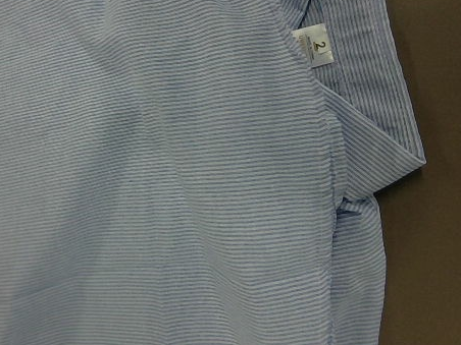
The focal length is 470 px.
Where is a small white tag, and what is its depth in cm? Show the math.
Position in the image: (313, 40)
Edge pixels: (308, 27), (319, 65)
Span in the image = √((319 − 308)² + (65 − 27)²) = 40 px
Real span ≈ 2.6 cm
Distance from the camera = focal length × real span / span in the image = 470 × 2.6 / 40 = 30.6 cm
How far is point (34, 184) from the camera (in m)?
0.347
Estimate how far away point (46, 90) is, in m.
0.353
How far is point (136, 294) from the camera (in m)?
0.321
